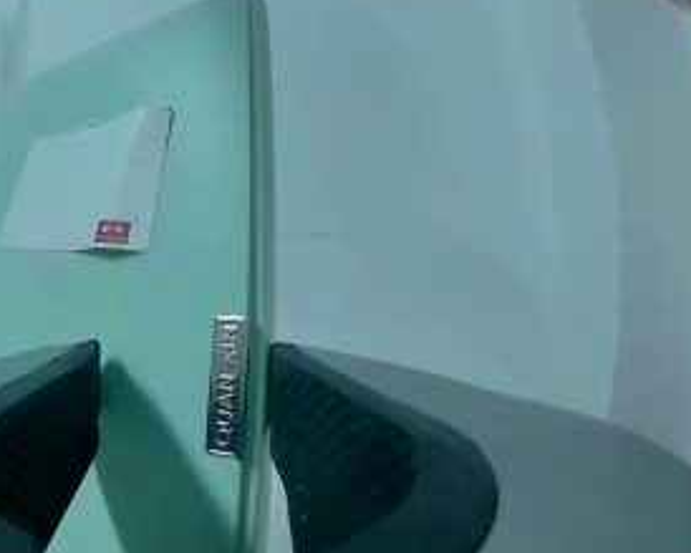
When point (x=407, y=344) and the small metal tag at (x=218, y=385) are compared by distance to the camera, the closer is the small metal tag at (x=218, y=385).
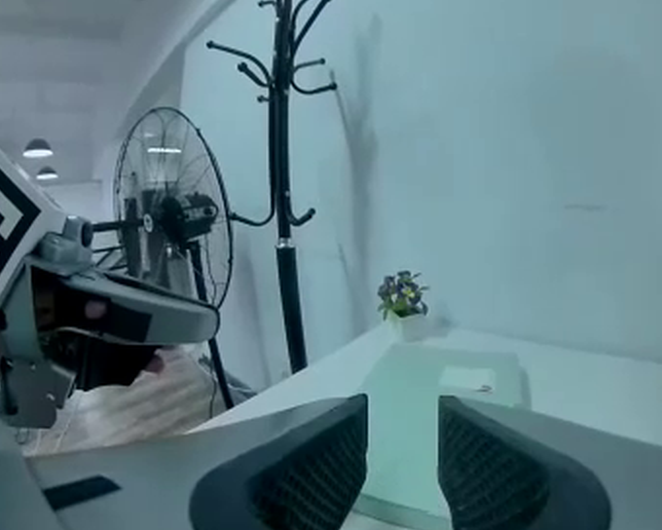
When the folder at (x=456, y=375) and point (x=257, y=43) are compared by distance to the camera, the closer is the folder at (x=456, y=375).
